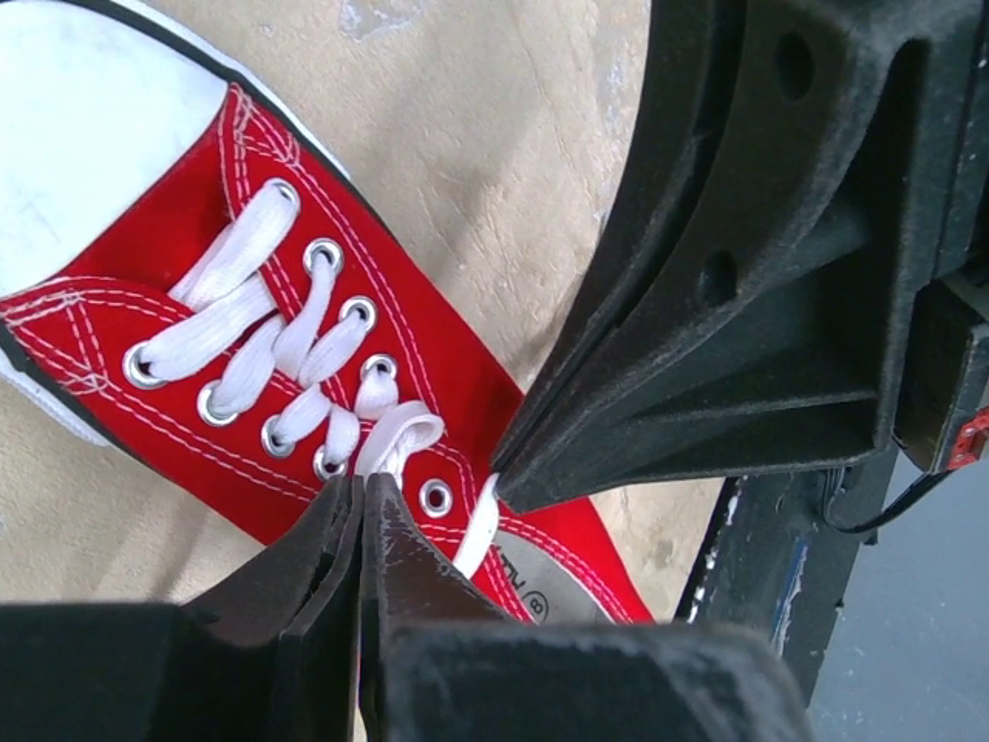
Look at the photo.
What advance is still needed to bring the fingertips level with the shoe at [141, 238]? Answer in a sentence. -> In the pointing direction, the distance still to close between the jaws and the shoe at [141, 238] is 0.026m.
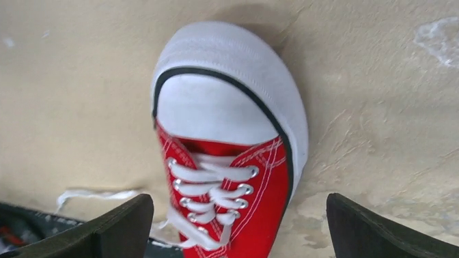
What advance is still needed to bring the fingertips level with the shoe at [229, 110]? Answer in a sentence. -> In the pointing direction, the distance still to close between the jaws and the shoe at [229, 110] is 0.027m.
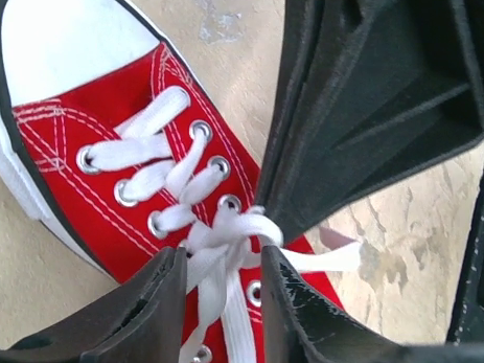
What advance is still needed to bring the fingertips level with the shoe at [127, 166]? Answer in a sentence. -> In the pointing direction, the distance still to close between the jaws and the shoe at [127, 166] is 0.028m.
